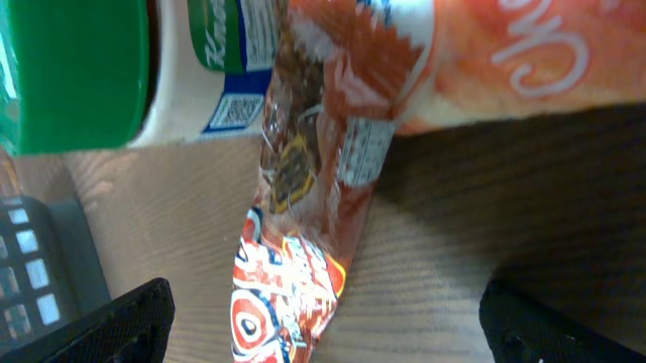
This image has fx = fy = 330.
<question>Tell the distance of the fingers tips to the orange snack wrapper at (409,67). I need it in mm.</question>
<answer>66</answer>
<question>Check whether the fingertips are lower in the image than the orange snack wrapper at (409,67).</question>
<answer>yes</answer>
